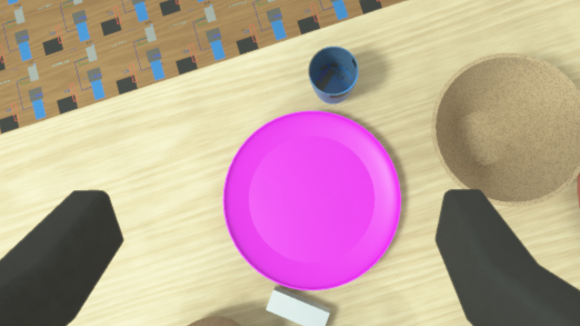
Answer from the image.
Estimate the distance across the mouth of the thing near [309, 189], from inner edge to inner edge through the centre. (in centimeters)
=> 18.1
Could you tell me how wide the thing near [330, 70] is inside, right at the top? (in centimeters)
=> 4.5
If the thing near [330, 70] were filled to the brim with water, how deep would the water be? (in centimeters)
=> 5.1
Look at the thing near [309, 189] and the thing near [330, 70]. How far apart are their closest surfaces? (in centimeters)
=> 1.1
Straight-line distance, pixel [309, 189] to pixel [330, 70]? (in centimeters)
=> 13.1
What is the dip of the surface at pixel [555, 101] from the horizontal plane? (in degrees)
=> 63
